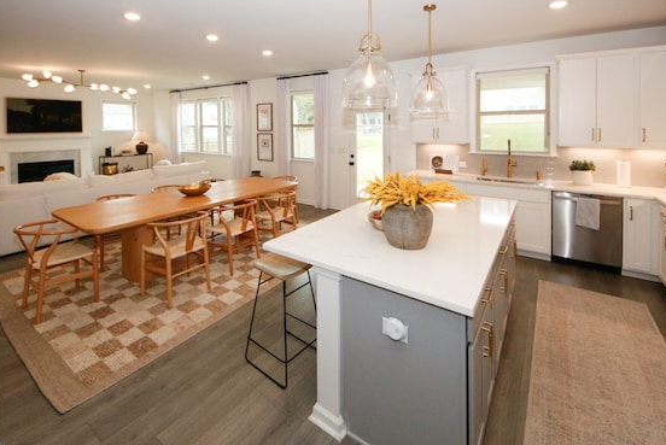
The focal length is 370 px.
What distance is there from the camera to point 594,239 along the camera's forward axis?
408 centimetres

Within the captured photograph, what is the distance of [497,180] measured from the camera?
4.85 metres

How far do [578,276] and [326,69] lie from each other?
488 centimetres

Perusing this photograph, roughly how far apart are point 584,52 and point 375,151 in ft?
9.93

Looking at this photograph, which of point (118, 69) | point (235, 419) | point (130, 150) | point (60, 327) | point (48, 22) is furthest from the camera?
point (130, 150)

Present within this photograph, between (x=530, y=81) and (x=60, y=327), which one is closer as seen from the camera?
(x=60, y=327)

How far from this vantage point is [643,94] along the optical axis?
386 cm

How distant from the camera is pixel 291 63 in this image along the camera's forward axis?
5842mm

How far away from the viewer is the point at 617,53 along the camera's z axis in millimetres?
3924

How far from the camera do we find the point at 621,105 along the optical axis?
3.98m

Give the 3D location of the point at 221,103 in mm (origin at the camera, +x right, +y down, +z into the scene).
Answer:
(-2671, -2848, 8613)

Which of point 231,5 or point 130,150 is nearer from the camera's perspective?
point 231,5

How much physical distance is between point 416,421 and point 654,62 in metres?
4.26

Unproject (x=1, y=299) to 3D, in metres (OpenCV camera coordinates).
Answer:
(-3.01, 0.70, 3.24)

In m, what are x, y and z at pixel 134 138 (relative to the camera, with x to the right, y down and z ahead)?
(-5.18, -2.20, 9.33)

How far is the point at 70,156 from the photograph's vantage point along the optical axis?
8.18m

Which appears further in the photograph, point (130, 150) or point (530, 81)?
point (130, 150)

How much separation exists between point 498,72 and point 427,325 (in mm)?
4278

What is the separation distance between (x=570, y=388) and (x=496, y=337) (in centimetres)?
53

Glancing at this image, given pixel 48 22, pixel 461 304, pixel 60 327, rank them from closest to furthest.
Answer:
1. pixel 461 304
2. pixel 60 327
3. pixel 48 22

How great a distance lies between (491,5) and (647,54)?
181 centimetres

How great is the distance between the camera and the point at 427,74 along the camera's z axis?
3001 millimetres

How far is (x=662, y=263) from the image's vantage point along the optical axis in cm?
365
